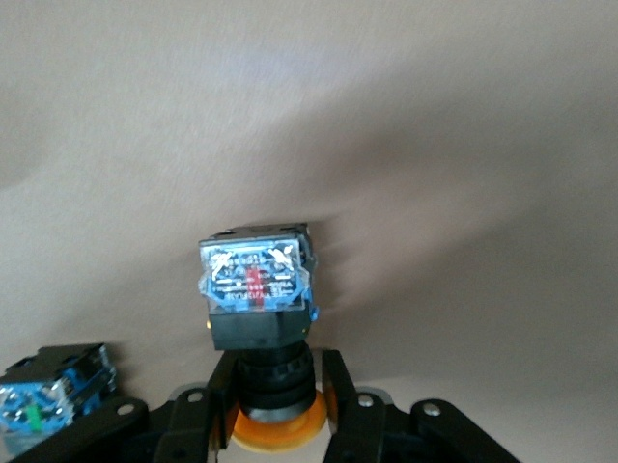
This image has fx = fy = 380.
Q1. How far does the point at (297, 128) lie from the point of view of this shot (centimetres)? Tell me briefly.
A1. From the viewpoint of this photo, the point at (297, 128) is 13.8 centimetres away.

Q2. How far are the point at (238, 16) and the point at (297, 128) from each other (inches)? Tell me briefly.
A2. The straight-line distance between the point at (238, 16) and the point at (297, 128) is 1.7 inches.

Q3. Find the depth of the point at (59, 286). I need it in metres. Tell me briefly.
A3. In camera coordinates, the point at (59, 286) has a depth of 0.167 metres.

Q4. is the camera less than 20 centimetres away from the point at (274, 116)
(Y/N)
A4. Y

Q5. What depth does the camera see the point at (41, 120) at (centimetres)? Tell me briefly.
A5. Along the camera's viewing axis, the point at (41, 120) is 14.7 centimetres out.

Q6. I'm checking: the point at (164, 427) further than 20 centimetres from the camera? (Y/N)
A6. N

